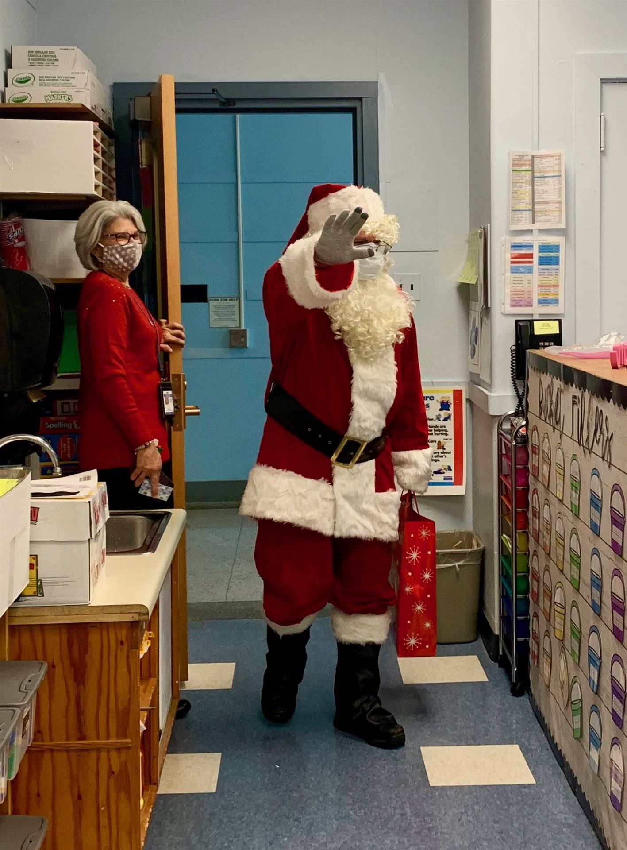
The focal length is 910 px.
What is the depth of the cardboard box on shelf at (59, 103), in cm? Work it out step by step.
Endpoints: (5, 89), (111, 109)
Real size ≈ 33.9 cm
Apparent size = sqrt((111 - 5)^2 + (109 - 89)^2) = 108 px
Distance from the camera = focal length * real size / apparent size = 910 * 33.9 / 108 = 285.6 cm
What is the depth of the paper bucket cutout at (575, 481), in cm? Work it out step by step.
Endpoints: (575, 455), (575, 515)
Real size ≈ 13.9 cm
Apparent size = 515 - 455 = 60 px
Distance from the camera = focal length * real size / apparent size = 910 * 13.9 / 60 = 210.8 cm
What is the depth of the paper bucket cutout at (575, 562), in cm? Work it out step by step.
Endpoints: (575, 528), (575, 588)
Real size ≈ 14.2 cm
Apparent size = 588 - 528 = 60 px
Distance from the camera = focal length * real size / apparent size = 910 * 14.2 / 60 = 215.4 cm
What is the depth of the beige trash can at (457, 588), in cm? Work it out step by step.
Endpoints: (459, 531), (459, 643)
Real size ≈ 39.2 cm
Apparent size = 643 - 531 = 112 px
Distance from the camera = focal length * real size / apparent size = 910 * 39.2 / 112 = 318.5 cm
